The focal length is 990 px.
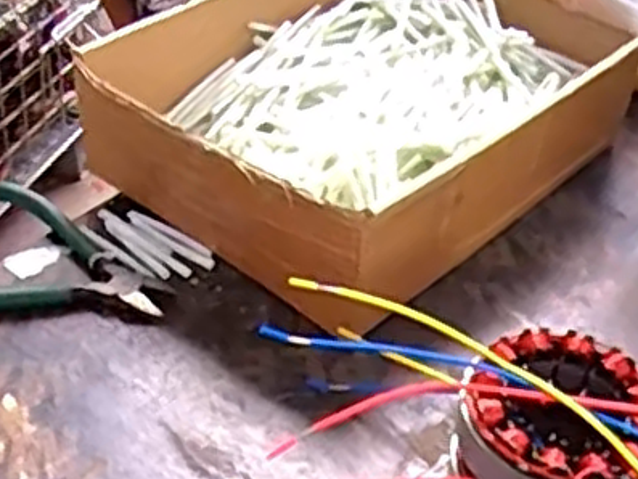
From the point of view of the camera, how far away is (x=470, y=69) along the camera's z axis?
0.682 meters

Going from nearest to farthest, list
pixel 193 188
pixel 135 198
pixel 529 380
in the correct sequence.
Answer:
pixel 529 380
pixel 193 188
pixel 135 198

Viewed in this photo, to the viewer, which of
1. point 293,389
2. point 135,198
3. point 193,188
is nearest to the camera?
point 293,389

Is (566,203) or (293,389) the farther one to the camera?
(566,203)

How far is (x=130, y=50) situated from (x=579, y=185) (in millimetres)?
320

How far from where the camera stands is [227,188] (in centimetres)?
55.0

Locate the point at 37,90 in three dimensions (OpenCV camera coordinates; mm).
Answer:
(-395, -209, 1373)

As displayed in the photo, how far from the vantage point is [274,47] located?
0.699m

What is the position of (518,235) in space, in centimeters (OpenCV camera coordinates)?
(13.0, -0.3, 64.4)

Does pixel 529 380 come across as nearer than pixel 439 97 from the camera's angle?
Yes

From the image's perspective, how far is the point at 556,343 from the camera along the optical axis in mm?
457

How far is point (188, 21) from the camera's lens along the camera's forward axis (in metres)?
0.659

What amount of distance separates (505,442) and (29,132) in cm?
113.0

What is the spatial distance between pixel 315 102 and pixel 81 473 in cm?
30.3

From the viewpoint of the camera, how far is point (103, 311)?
55.4cm

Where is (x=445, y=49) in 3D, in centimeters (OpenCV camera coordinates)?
(9.2, -13.9, 71.1)

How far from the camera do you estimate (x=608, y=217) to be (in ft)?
2.157

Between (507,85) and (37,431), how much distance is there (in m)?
0.389

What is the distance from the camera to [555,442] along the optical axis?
16.15 inches

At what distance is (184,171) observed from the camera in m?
0.574

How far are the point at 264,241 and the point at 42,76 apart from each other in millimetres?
920

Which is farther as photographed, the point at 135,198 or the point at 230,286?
the point at 135,198

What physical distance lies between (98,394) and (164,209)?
0.469ft
